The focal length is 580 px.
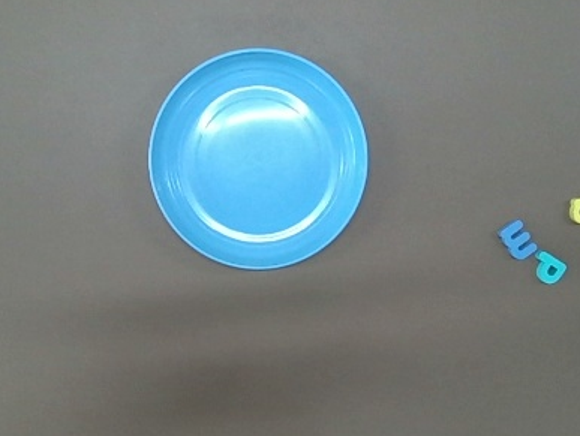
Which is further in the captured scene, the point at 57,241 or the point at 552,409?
the point at 552,409

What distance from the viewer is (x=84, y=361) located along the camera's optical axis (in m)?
0.56

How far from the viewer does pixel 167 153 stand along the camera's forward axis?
52.6 cm

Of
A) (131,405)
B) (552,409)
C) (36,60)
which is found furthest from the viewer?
(552,409)

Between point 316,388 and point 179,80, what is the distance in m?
0.33

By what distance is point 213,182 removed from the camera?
54.1cm

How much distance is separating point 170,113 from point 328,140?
0.481 feet

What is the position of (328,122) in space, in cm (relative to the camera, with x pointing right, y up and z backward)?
(3.5, 8.7, -54.2)

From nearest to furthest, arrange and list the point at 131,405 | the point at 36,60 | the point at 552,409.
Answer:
the point at 36,60 < the point at 131,405 < the point at 552,409

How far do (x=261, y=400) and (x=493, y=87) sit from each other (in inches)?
14.87

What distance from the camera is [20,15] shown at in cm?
52.0

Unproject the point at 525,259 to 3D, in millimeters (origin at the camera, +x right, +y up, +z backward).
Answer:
(232, -42, -585)

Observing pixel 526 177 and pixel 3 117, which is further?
pixel 526 177

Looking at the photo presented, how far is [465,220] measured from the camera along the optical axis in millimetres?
576

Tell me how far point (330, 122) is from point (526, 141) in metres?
0.19

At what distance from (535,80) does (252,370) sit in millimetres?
390

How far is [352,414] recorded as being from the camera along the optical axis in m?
0.58

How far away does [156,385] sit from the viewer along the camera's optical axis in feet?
1.85

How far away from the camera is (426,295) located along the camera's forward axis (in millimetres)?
580

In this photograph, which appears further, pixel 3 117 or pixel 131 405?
pixel 131 405

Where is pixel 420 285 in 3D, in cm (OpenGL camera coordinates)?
(12.8, -6.7, -57.8)

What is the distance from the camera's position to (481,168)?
0.57 metres

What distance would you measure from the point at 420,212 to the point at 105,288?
12.34 inches
